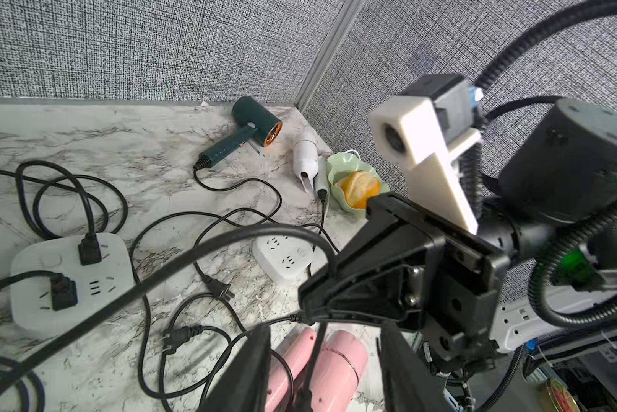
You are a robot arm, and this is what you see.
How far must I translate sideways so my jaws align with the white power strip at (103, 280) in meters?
Left 0.254 m

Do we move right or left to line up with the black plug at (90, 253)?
Left

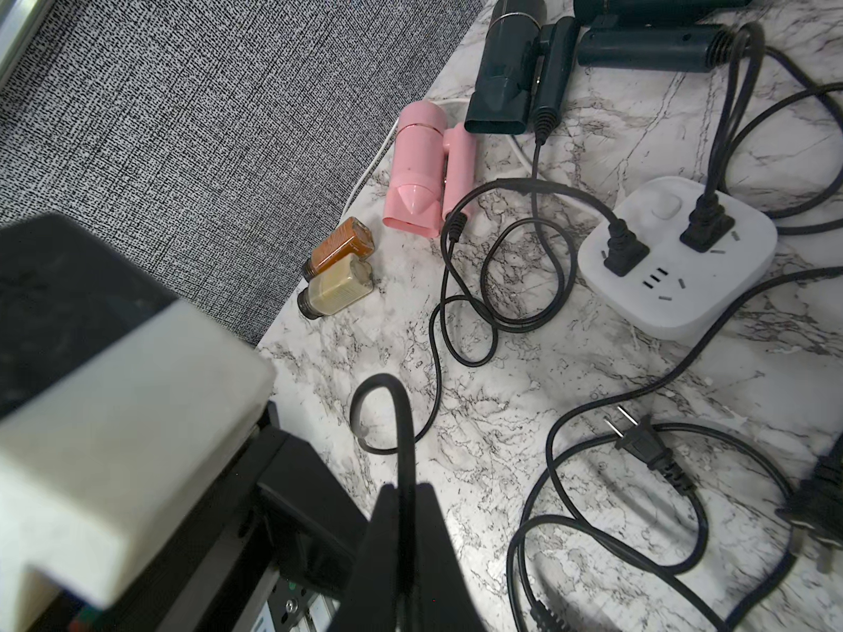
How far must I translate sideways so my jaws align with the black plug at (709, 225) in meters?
Right 0.193 m

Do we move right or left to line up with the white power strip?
Right

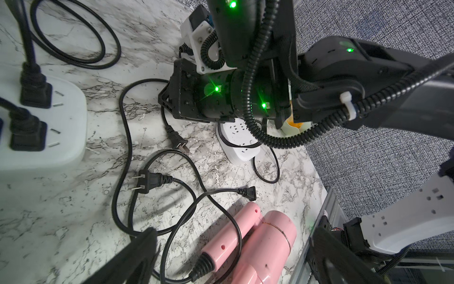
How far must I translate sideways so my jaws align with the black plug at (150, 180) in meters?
Left 0.103 m

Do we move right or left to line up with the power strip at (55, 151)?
Left

